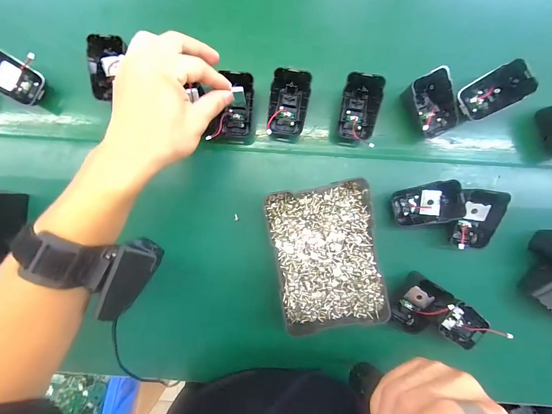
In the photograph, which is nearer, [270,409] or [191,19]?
[270,409]

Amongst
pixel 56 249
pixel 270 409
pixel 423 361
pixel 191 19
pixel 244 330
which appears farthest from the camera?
pixel 191 19

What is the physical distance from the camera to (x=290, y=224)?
29.1 cm

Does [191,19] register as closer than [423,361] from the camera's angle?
No

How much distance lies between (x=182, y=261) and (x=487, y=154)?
0.41 meters

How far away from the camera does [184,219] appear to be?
1.139 ft

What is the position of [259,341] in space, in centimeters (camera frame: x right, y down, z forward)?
(-2.1, 17.6, 34.1)

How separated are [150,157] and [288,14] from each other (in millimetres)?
363

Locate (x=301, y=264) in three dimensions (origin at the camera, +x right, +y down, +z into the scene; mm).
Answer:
(28, 63, 284)

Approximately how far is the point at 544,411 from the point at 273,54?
3.092ft

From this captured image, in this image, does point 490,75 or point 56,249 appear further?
point 490,75

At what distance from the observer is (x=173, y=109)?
0.20 metres

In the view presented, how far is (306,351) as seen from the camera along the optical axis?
1.076 ft

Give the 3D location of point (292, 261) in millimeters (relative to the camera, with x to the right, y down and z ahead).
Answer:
(18, 59, 283)

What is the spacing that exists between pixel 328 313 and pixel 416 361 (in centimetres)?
9.5

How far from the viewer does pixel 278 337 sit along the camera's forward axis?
1.102 feet

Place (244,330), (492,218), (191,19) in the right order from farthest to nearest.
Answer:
1. (191,19)
2. (244,330)
3. (492,218)

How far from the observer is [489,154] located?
0.33 metres

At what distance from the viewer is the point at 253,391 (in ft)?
0.94

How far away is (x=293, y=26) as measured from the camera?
0.43m

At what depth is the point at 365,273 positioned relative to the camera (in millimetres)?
282

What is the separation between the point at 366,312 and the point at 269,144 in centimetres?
23.2

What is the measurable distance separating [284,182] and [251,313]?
180 mm
